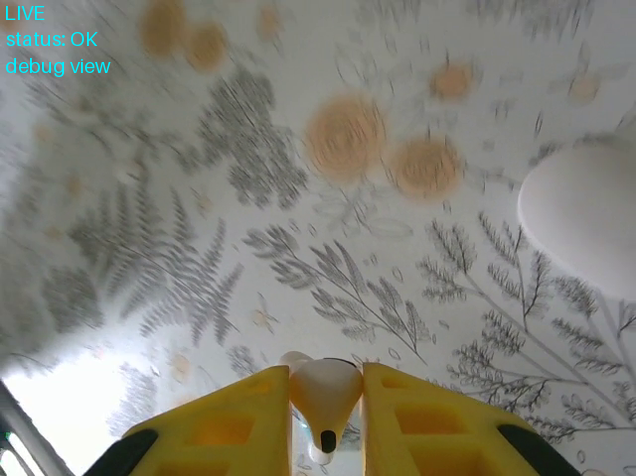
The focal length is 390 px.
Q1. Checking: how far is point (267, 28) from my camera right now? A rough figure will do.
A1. ~0.20 m

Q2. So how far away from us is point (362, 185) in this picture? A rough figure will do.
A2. ~0.18 m

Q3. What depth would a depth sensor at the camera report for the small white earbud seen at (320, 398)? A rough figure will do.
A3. ~0.08 m

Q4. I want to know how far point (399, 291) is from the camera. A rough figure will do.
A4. ~0.18 m

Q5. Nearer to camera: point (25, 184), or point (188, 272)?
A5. Point (188, 272)

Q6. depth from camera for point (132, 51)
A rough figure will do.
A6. ~0.25 m

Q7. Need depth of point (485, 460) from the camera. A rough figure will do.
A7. ~0.06 m

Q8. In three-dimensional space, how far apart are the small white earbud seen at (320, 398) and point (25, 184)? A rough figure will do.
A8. ~0.34 m

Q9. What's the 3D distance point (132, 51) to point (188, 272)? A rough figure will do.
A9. ~0.15 m

